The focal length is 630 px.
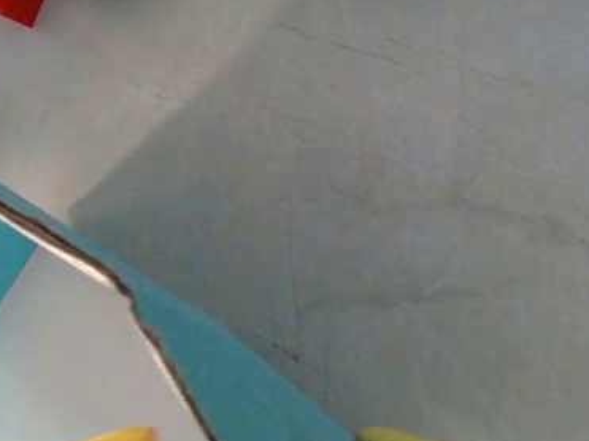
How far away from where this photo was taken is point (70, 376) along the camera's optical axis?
282mm

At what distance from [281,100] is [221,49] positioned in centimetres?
3.9

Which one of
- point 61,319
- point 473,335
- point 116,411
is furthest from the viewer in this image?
point 61,319

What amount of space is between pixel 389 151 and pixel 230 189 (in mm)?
67

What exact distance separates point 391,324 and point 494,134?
0.231ft

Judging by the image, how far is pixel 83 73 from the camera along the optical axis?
11.72 inches

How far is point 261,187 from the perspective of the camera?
0.797 feet

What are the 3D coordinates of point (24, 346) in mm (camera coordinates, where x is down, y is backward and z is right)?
(63, -299, -134)

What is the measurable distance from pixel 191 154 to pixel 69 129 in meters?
0.079

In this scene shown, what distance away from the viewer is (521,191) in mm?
198

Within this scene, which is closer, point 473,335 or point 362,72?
point 473,335

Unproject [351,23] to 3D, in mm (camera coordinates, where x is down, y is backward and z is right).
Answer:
(-72, -231, 21)

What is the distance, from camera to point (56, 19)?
31.1 cm

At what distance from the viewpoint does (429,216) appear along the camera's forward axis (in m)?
0.211

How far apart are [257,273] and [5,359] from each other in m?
0.156

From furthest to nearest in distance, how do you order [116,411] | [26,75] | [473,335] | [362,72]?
[26,75], [116,411], [362,72], [473,335]

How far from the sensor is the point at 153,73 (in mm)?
276

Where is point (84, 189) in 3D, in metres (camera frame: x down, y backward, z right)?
(-0.015, -0.290, -0.100)

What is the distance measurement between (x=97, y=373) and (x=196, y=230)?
83mm

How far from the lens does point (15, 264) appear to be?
0.298m

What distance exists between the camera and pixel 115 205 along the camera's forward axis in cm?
27.9

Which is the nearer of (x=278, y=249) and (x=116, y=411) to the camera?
(x=278, y=249)

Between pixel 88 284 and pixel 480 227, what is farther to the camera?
pixel 88 284
